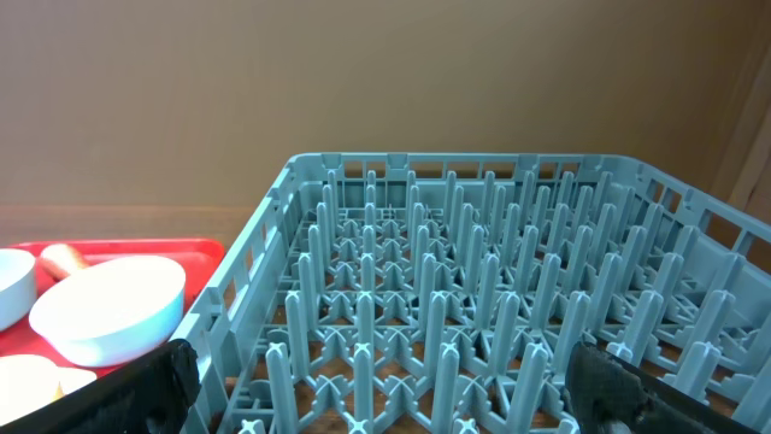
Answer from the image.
Prompt: Exercise: find the lateral displacement from the fingertips to the bowl at 105,314. Answer in inches.
Response: 9.7 to the left

Prompt: In the direction the fingers point, how far is the bowl at 105,314 ahead of the jaws (inches)?
Response: 8.0

